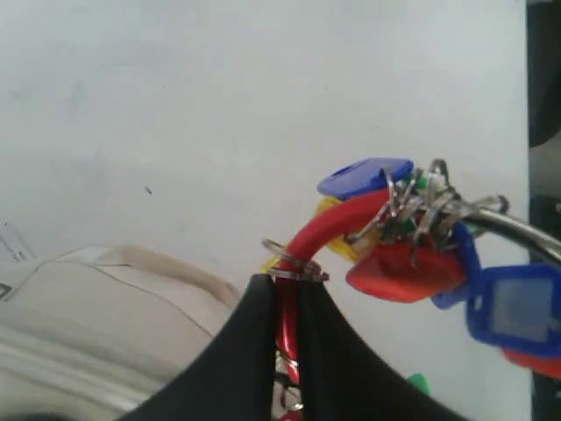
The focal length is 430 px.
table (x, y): (176, 105)
